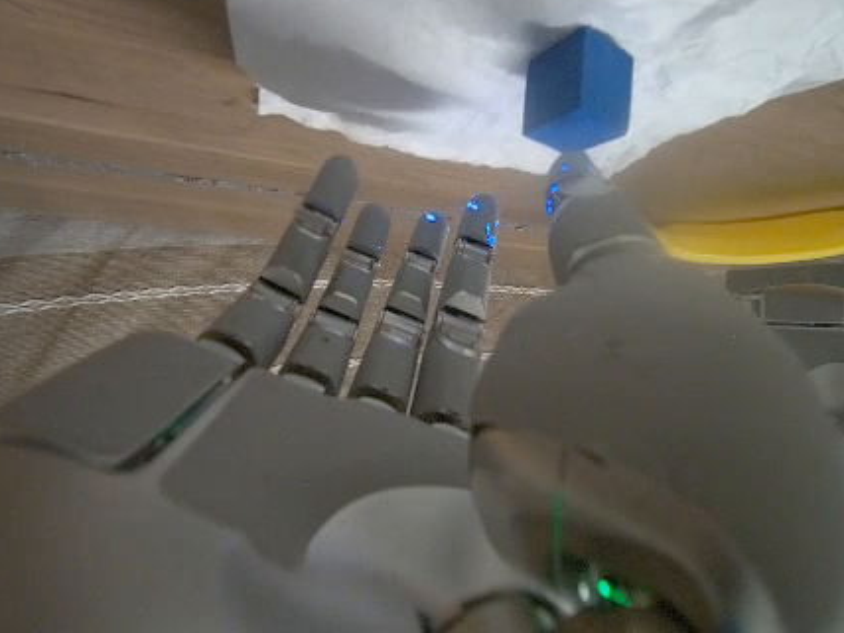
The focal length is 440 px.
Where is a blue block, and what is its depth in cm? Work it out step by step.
Pixel: (576, 107)
Edge pixels: (527, 86), (629, 93)
Size in pixels = √((629 - 527)² + (93 - 86)²) = 102 px
True size ≈ 3.3 cm
Depth = focal length · true size / size in pixels = 440 · 3.3 / 102 = 14.2 cm
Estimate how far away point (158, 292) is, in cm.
53.9
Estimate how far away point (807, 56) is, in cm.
14.9
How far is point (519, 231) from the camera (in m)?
0.468
